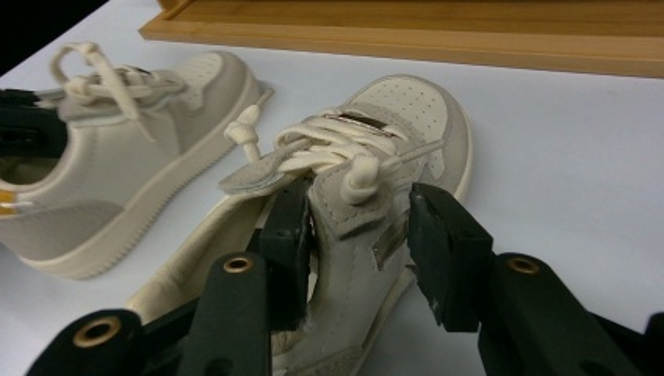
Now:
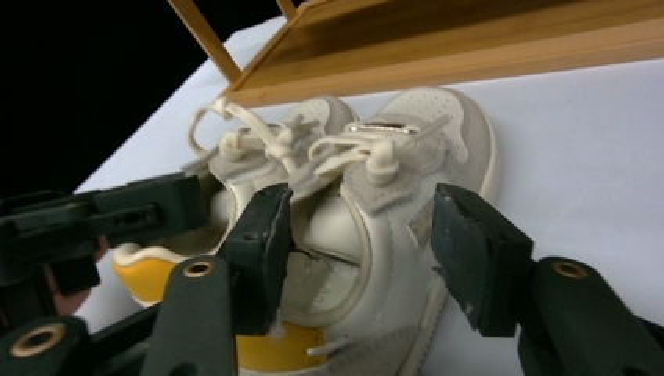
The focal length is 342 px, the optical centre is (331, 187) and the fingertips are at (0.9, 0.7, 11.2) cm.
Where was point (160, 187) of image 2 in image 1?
[44, 116]
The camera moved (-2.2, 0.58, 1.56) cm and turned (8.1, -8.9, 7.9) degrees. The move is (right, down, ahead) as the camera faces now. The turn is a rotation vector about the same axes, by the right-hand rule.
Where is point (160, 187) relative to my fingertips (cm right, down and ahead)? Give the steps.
In image 1: (44, 116)
Lens distortion: small
Corrected for the turn = (44, 116) rotated by (-8.1, 8.9, -7.9) degrees = (124, 202)
Shift in x = 124 − 160 = -36 px
Pixels from centre = 124 − 331 = -207 px
Depth = (focal length × move right − pixels from centre × move ahead) ÷ shift = (342 × (-2.2) − (-207) × 1.56) ÷ (-36) = (-752.4 − (-322.92)) ÷ (-36) = -429.48 ÷ (-36) = 11.9 cm
Right of the camera = (x − centre x) × depth ÷ focal length = (160 − 331) × 11.9 ÷ 342 = -6.0 cm
Down from the camera = (y − centre y) × depth ÷ focal length = (187 − 187) × 11.9 ÷ 342 = 0.0 cm
From the fingertips = (right, down, depth) − fingertips = (-6.0, 0.0, 11.9) − (0.9, 0.7, 11.2) = (-6.9, -0.7, 0.7) cm
Between the fingers? no
